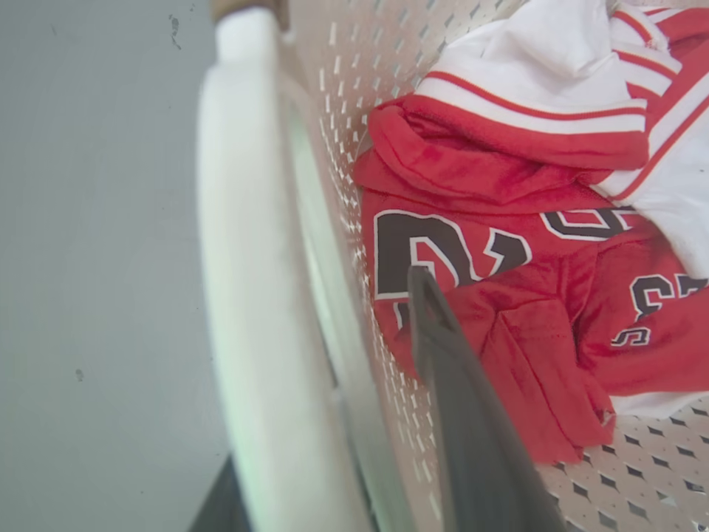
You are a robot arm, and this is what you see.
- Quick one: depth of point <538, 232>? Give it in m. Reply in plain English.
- Point <538, 232> appears at a camera distance of 0.191 meters.
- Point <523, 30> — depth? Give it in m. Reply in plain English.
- Along the camera's viewing axis, point <523, 30> is 0.156 meters out.
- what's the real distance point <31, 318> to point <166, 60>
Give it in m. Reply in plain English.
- Point <31, 318> and point <166, 60> are 0.334 meters apart.
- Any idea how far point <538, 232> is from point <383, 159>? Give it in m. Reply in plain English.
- Taking depth into account, point <538, 232> and point <383, 159> are 0.094 meters apart.
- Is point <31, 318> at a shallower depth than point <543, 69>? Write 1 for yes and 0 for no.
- 0
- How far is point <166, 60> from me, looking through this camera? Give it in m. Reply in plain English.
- Seen from the camera, point <166, 60> lies at a depth of 0.415 meters.
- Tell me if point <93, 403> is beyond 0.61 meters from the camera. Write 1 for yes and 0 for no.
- 0
